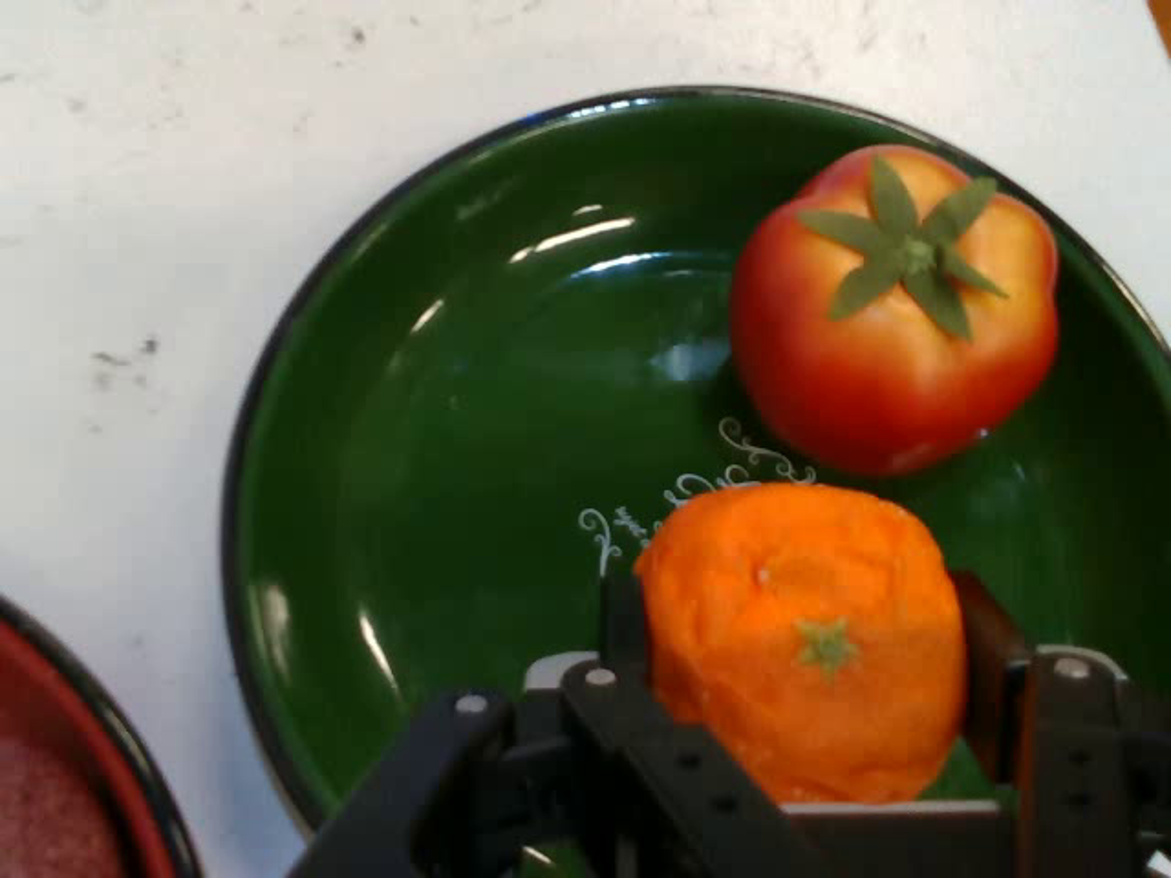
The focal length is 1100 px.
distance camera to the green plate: 0.280 m.
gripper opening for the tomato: 0.073 m.
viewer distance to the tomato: 0.232 m.
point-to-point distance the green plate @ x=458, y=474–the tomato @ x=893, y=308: 0.114 m.
